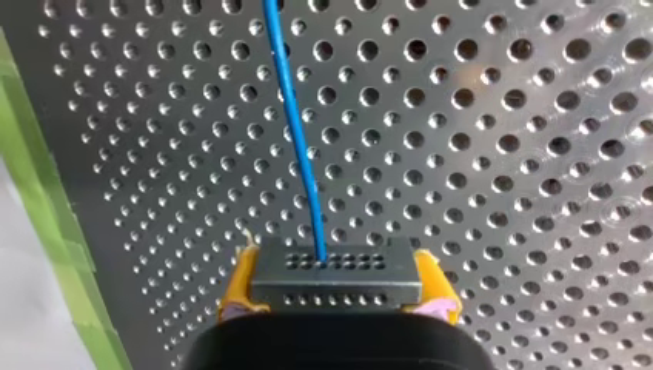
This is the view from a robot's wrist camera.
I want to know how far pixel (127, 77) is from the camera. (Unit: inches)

9.5 inches

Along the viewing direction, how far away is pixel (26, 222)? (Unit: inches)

13.3 inches

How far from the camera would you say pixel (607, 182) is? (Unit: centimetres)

20.0 centimetres

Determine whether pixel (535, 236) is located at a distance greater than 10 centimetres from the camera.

Yes

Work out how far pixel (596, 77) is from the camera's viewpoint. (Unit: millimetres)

179 millimetres

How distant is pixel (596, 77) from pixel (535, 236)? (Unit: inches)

3.1 inches

